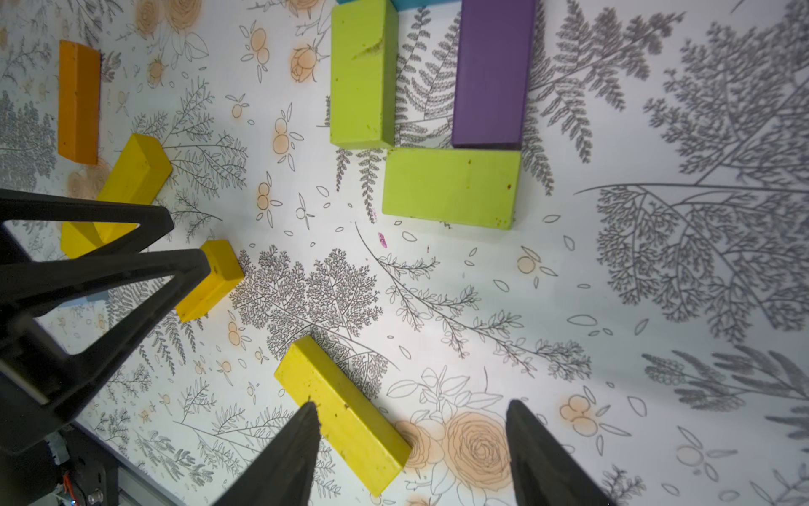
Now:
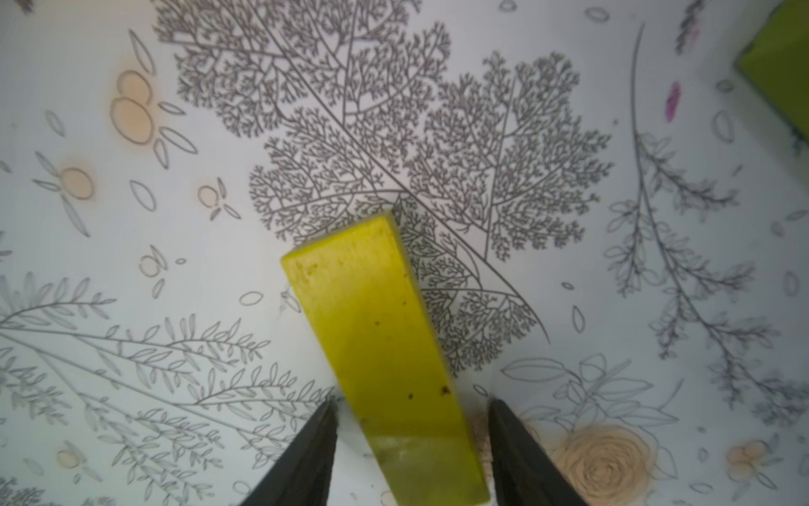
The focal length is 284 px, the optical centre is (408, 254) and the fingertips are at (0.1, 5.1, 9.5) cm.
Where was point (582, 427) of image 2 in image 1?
[448, 419]
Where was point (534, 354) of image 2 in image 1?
[396, 379]
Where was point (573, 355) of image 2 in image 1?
[415, 373]
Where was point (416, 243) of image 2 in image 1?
[324, 344]
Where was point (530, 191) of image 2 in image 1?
[352, 302]
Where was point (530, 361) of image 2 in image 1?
[396, 384]
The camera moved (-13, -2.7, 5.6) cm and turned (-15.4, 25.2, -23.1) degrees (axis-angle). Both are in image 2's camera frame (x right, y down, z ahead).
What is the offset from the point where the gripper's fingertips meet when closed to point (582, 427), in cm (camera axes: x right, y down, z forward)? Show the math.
Same point in image 1: (448, 419)
Lens distortion: small
Corrected for the turn = (448, 419) rotated by (15.4, -25.2, 23.1) degrees = (273, 316)
Shift in x = 273 − 582 = -309 px
Pixels from centre = 273 − 408 = -135 px
Depth = (focal length × move right − pixels from centre × move ahead) / shift = (284 × (-13) − (-135) × 5.6) / (-309) = (-3692 − (-756)) / (-309) = -2936 / (-309) = 9.5 cm
Right of the camera ≈ 5.8 cm
Down from the camera ≈ 5.4 cm
From the fingertips = (right, down, depth) − fingertips = (5.8, 5.4, 9.5) − (0.1, 5.1, 9.5) = (5.7, 0.3, 0.0) cm
Between the fingers? no
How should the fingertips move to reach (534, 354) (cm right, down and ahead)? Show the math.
Same point in image 1: (396, 379)
Lens distortion: small
Corrected for the turn = (396, 379) rotated by (15.4, -25.2, 23.1) degrees = (229, 267)
Shift in x = 229 − 534 = -305 px
Pixels from centre = 229 − 408 = -179 px
Depth = (focal length × move right − pixels from centre × move ahead) / shift = (284 × (-13) − (-179) × 5.6) / (-305) = (-3692 − (-1002.4)) / (-305) = -2689.6 / (-305) = 8.8 cm
Right of the camera ≈ 3.9 cm
Down from the camera ≈ 2.9 cm
From the fingertips = (right, down, depth) − fingertips = (3.9, 2.9, 8.8) − (0.1, 5.1, 9.5) = (3.8, -2.2, -0.7) cm
Between the fingers? no
